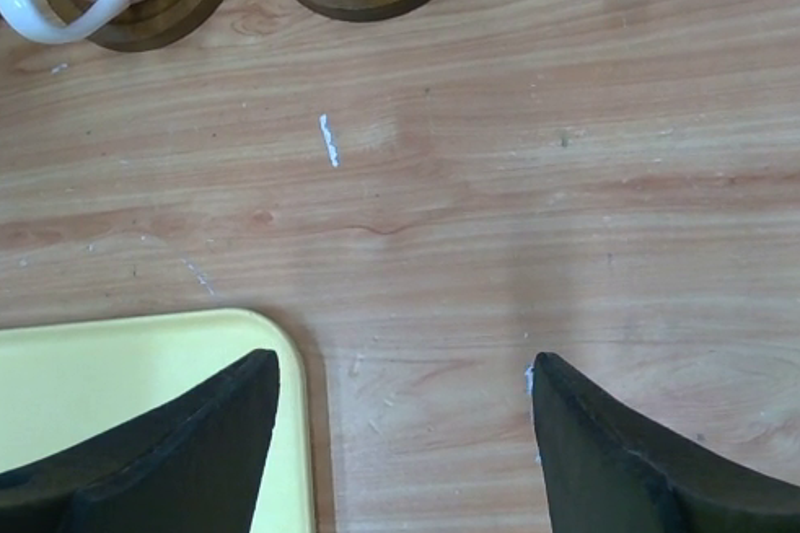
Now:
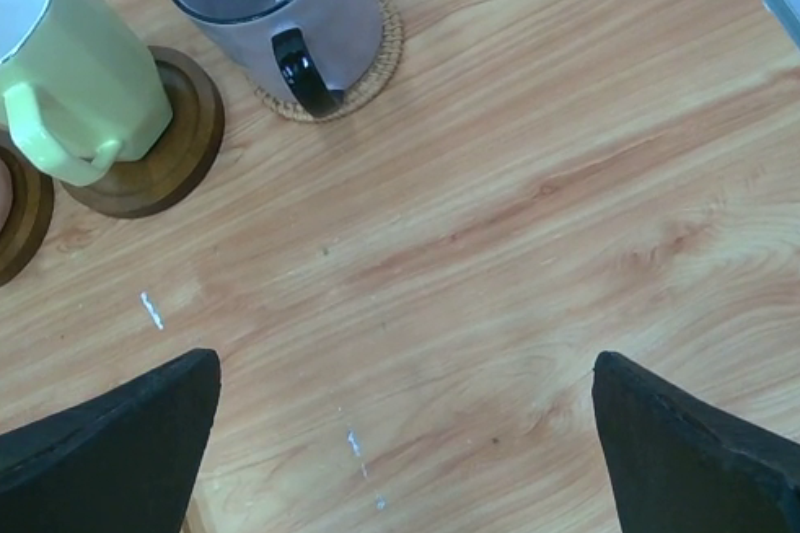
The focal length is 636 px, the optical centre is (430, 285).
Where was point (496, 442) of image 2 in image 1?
[700, 439]
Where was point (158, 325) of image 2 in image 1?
[333, 160]
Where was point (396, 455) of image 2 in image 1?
hidden
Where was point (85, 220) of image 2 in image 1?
[273, 1]
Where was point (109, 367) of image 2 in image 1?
[263, 190]
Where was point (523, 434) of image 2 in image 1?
[737, 443]
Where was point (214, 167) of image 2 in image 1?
out of view
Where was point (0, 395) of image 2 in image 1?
[129, 178]
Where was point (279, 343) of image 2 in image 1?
[474, 233]
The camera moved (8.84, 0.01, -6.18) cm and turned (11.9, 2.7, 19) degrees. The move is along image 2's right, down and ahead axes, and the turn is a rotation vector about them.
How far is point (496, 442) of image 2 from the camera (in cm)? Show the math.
Same point in image 1: (700, 439)
Lens distortion: small
Without the rotation = (700, 439) rotated by (-11.9, -2.7, -19) degrees = (739, 482)
Parallax in x = 739 − 496 = 243 px
Pixels from centre = 739 − 430 = 309 px
Depth = (focal length × move right − pixels from centre × move ahead) ÷ parallax = (636 × 8.84 − 309 × (-6.18)) ÷ 243 = (5622.24 − (-1909.62)) ÷ 243 = 7531.86 ÷ 243 = 31.0 cm
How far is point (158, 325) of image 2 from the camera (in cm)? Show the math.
Same point in image 1: (333, 160)
Lens distortion: small
Without the rotation = (333, 160) rotated by (-11.9, -2.7, -19) degrees = (290, 334)
Parallax in x = 290 − 158 = 132 px
Pixels from centre = 290 − 430 = -140 px
Depth = (focal length × move right − pixels from centre × move ahead) ÷ parallax = (636 × 8.84 − (-140) × (-6.18)) ÷ 132 = (5622.24 − 865.2) ÷ 132 = 4757.04 ÷ 132 = 36.0 cm
